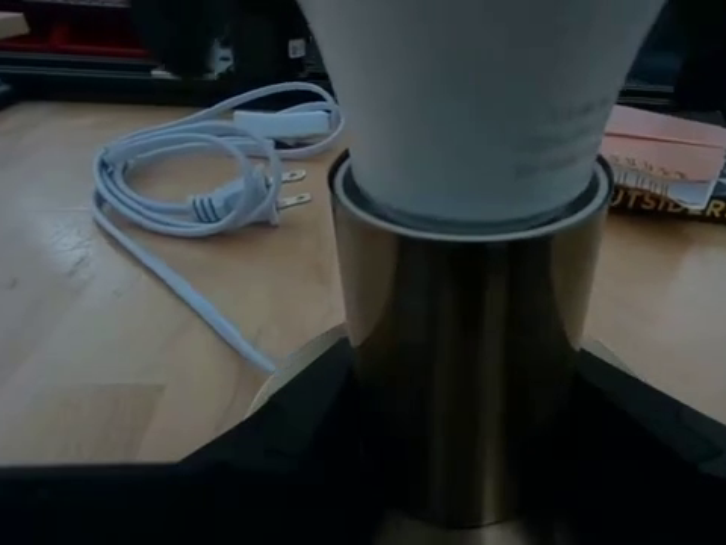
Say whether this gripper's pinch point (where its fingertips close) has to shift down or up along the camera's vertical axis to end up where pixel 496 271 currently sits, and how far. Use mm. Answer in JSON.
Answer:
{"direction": "up", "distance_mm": 20}

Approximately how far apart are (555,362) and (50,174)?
12.57 inches

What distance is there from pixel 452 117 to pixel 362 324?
0.03 metres

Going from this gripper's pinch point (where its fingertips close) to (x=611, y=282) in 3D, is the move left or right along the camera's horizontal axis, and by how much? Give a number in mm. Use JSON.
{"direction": "right", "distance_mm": 87}

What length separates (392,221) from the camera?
6.2cm

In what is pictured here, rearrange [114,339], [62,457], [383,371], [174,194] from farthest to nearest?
[174,194] → [114,339] → [62,457] → [383,371]

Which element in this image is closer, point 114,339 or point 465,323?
point 465,323

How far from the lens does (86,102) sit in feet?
1.35

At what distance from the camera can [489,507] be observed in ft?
0.27

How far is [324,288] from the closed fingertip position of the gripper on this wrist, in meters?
0.11

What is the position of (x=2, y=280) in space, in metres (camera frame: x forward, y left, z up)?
(0.217, 0.149, -0.004)

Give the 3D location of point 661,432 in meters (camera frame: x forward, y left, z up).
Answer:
(0.061, -0.040, -0.021)

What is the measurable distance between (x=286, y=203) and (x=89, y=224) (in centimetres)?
9.5

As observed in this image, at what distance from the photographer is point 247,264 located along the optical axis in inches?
8.84

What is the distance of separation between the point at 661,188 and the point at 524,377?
0.709 feet

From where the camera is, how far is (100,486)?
0.04m

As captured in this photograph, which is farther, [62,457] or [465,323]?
[62,457]

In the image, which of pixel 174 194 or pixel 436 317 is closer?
pixel 436 317

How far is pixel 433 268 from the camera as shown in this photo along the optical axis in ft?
0.20

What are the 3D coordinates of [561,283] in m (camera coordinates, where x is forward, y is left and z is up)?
(0.062, -0.026, -0.001)

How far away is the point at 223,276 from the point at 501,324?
0.567 feet

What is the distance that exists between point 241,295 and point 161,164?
14.7cm

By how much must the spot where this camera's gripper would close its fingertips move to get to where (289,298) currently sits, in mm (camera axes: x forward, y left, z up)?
(95, 50, 9)

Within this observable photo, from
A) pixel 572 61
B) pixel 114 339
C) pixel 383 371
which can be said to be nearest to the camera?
pixel 572 61

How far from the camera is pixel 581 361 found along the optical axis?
0.288ft

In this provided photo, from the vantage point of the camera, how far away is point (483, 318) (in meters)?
0.06

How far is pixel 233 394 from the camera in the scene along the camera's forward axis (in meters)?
0.16
